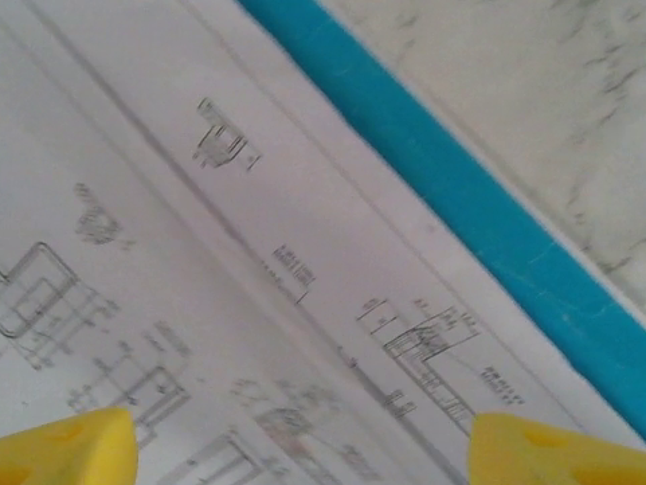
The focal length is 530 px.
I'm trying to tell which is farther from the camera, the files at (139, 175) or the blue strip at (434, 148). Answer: files
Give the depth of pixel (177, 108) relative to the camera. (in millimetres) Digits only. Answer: 168
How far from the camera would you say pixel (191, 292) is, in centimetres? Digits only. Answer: 19
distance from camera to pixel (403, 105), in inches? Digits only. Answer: 6
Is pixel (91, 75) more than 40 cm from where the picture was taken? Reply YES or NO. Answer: NO.
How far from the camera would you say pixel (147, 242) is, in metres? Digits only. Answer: 0.19
